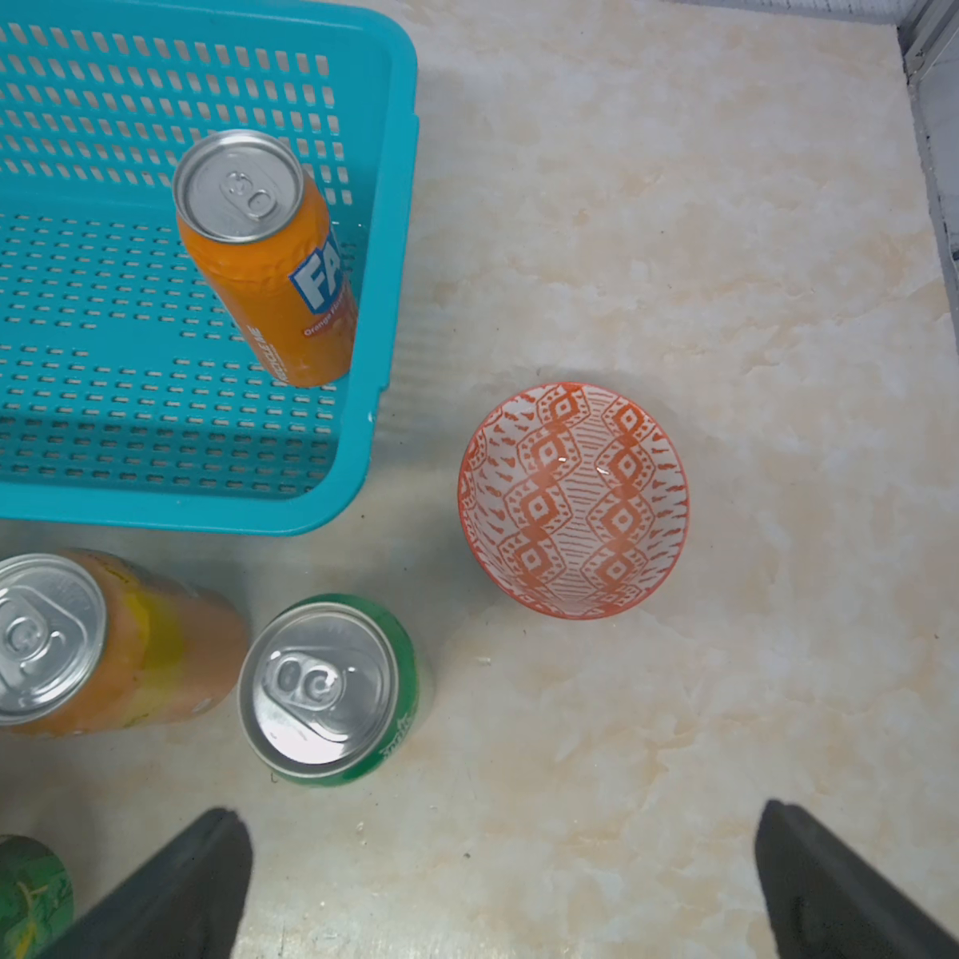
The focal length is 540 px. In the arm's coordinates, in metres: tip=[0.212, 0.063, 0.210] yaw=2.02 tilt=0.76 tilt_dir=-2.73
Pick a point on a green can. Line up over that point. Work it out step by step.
Green can: at (332, 677)
Where the gripper would land: (493, 727)
Gap right in the picture ≈ -0.057 m
Gap up in the picture ≈ 0.022 m
Picture right, in the arm's axes = (cos(yaw), sin(yaw)) = (cos(2.02), sin(2.02)) = (-0.434, 0.901)
Picture up, in the arm's axes = (-sin(yaw), cos(yaw)) = (-0.901, -0.434)
Move = gap right * picture right + gap up * picture up = -0.057 * (-0.434, 0.901) + 0.022 * (-0.901, -0.434) = (0.005, -0.061) m
Target = tip + move = (0.212, 0.063) + (0.005, -0.061) = (0.217, 0.002) m
Length of the move = sqrt(0.005^2 + (-0.061)^2) = 0.061 m
Lined up already (within 0.02 m)? 0.061 >= 0.02, so no
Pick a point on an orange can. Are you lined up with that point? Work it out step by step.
Orange can: at (257, 234)
Where the gripper would land: (493, 727)
Gap right in the picture ≈ -0.103 m
Gap up in the picture ≈ 0.186 m
Picture right, in the arm's axes = (cos(yaw), sin(yaw)) = (cos(2.02), sin(2.02)) = (-0.434, 0.901)
Picture up, in the arm's axes = (-sin(yaw), cos(yaw)) = (-0.901, -0.434)
Move = gap right * picture right + gap up * picture up = -0.103 * (-0.434, 0.901) + 0.186 * (-0.901, -0.434) = (-0.123, -0.174) m
Target = tip + move = (0.212, 0.063) + (-0.123, -0.174) = (0.089, -0.111) m
Length of the move = sqrt((-0.123)^2 + (-0.174)^2) = 0.213 m
Lined up (within 0.02 m)? 0.213 >= 0.02, so no
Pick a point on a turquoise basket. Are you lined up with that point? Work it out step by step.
Turquoise basket: at (1, 357)
Where the gripper would land: (493, 727)
Gap right in the picture ≈ -0.299 m
Gap up in the picture ≈ 0.192 m
Picture right, in the arm's axes = (cos(yaw), sin(yaw)) = (cos(2.02), sin(2.02)) = (-0.434, 0.901)
Picture up, in the arm's axes = (-sin(yaw), cos(yaw)) = (-0.901, -0.434)
Move = gap right * picture right + gap up * picture up = -0.299 * (-0.434, 0.901) + 0.192 * (-0.901, -0.434) = (-0.043, -0.353) m
Target = tip + move = (0.212, 0.063) + (-0.043, -0.353) = (0.169, -0.290) m
Length of the move = sqrt((-0.043)^2 + (-0.353)^2) = 0.356 m
Lined up (within 0.02 m)? 0.356 >= 0.02, so no
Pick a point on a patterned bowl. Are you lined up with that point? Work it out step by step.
Patterned bowl: at (572, 481)
Where the gripper would land: (493, 727)
Gap right in the picture ≈ 0.044 m
Gap up in the picture ≈ 0.125 m
Picture right, in the arm's axes = (cos(yaw), sin(yaw)) = (cos(2.02), sin(2.02)) = (-0.434, 0.901)
Picture up, in the arm's axes = (-sin(yaw), cos(yaw)) = (-0.901, -0.434)
Move = gap right * picture right + gap up * picture up = 0.044 * (-0.434, 0.901) + 0.125 * (-0.901, -0.434) = (-0.132, -0.015) m
Target = tip + move = (0.212, 0.063) + (-0.132, -0.015) = (0.080, 0.048) m
Length of the move = sqrt((-0.132)^2 + (-0.015)^2) = 0.133 m
Lined up (within 0.02 m)? 0.133 >= 0.02, so no
